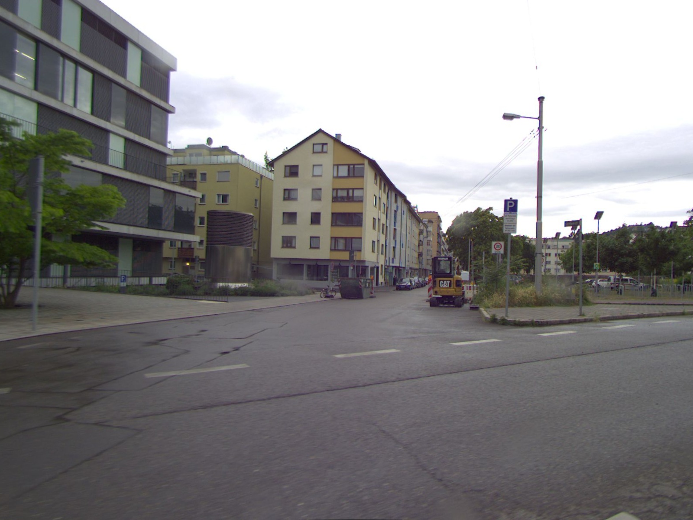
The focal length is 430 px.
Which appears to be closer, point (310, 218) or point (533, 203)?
point (533, 203)

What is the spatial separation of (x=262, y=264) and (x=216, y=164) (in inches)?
586

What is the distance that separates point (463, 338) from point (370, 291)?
23.8 metres

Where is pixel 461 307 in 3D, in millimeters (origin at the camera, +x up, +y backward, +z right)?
(-1932, -17950, 4860)

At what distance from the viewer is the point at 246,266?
31555mm

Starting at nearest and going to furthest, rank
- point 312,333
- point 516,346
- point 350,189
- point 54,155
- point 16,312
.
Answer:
1. point 516,346
2. point 312,333
3. point 16,312
4. point 54,155
5. point 350,189

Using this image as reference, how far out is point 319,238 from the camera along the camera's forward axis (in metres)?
50.5

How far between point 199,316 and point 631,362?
36.5 feet

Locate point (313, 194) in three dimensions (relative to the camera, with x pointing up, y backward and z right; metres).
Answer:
(7.46, -51.06, -3.93)

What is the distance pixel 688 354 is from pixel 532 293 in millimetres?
12881

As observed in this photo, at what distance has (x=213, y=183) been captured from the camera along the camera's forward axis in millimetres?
54658

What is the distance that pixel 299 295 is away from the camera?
25.9 m

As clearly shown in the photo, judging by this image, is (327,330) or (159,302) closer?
(327,330)

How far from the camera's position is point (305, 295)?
26063mm

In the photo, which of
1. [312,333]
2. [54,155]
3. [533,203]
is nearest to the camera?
[312,333]

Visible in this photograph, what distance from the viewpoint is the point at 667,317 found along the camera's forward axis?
1339cm

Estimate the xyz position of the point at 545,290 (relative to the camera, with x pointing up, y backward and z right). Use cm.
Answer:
(-140, -2050, 972)

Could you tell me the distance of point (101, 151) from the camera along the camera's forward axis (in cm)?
3133

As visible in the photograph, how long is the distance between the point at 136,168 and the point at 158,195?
3.61m

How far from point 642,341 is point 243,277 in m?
26.3

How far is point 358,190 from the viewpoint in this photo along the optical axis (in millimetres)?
49716

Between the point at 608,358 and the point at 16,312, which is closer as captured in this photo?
the point at 608,358

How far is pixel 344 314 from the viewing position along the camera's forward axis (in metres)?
14.2
